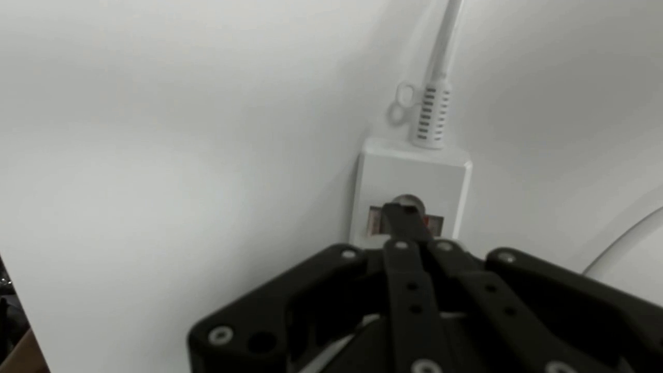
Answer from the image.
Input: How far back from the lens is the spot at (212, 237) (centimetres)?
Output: approximately 24 centimetres
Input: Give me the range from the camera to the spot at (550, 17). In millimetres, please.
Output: approximately 172 millimetres
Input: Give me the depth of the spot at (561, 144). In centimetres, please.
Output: approximately 19 centimetres
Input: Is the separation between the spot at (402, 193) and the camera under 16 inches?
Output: yes
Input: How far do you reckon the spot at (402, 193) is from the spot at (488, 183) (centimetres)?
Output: approximately 6 centimetres
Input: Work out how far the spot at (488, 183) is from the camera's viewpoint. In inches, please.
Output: approximately 8 inches
